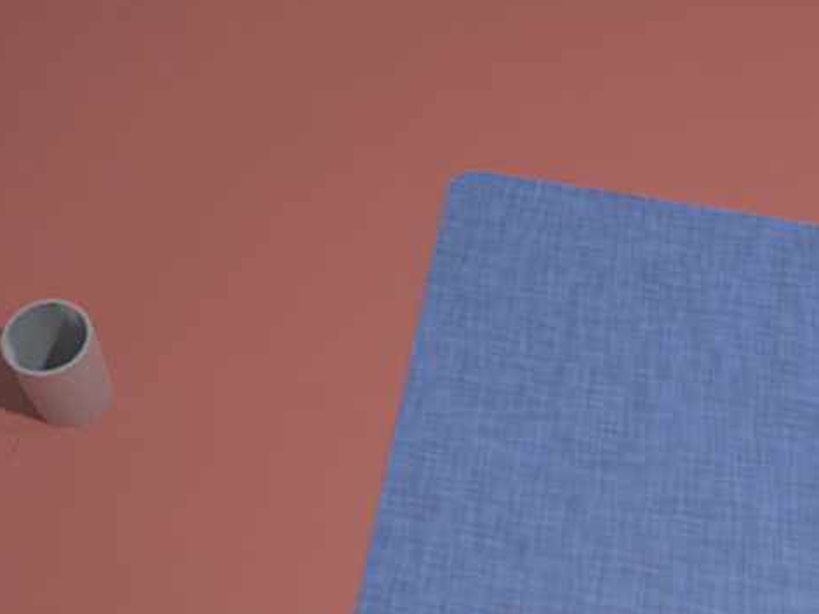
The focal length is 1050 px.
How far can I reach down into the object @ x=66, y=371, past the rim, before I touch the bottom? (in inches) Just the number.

1.5

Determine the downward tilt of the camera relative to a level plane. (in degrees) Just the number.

56

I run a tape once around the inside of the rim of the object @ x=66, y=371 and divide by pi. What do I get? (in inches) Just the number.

1.1

